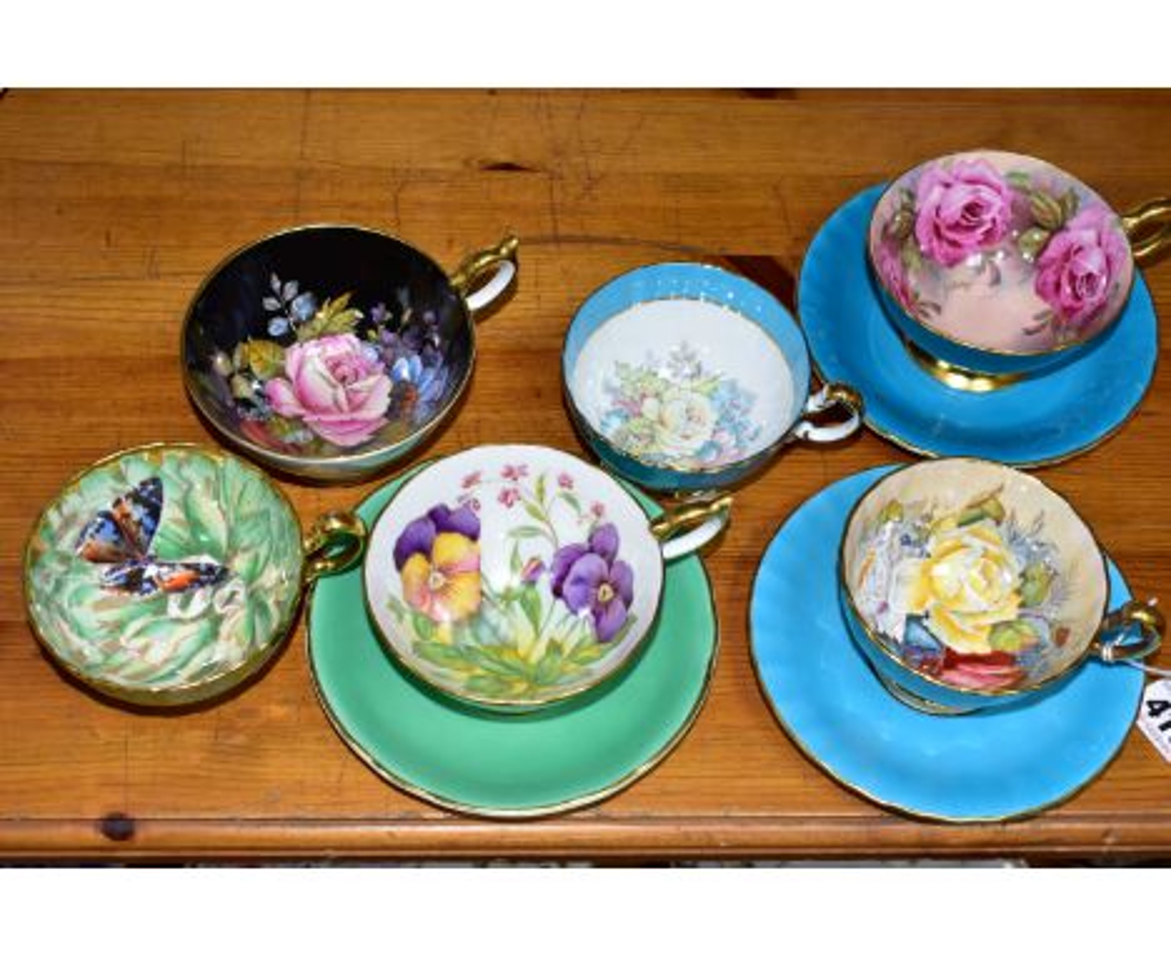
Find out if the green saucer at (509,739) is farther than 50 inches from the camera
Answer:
nope
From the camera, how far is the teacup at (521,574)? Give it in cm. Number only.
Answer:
86.6
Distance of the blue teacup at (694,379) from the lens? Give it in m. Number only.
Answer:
0.909
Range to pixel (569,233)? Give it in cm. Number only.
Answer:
93.2
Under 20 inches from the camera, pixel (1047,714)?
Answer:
nope
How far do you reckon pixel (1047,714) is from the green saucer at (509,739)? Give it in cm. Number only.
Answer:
18.1
